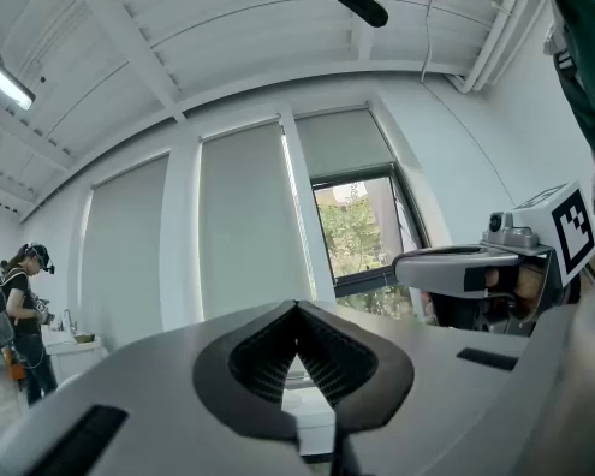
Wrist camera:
the spot at pixel (x=158, y=112) camera depth: 108 cm.
distance the spot at pixel (x=162, y=123) to the spot at pixel (x=158, y=112): 26 cm.
the spot at pixel (x=448, y=123) z-depth: 104 cm.
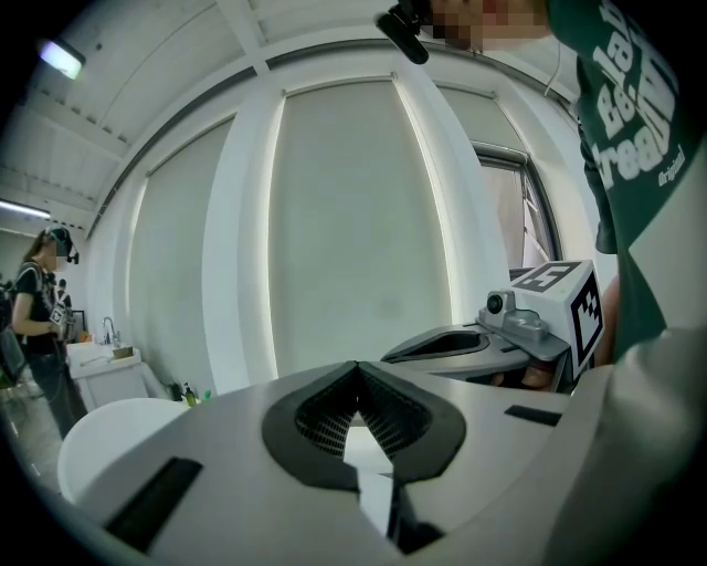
the spot at pixel (x=267, y=264) camera depth: 67 cm.
distance the spot at pixel (x=225, y=321) to the spot at pixel (x=421, y=150): 110 cm.
the spot at pixel (x=358, y=312) z-depth: 63 cm.
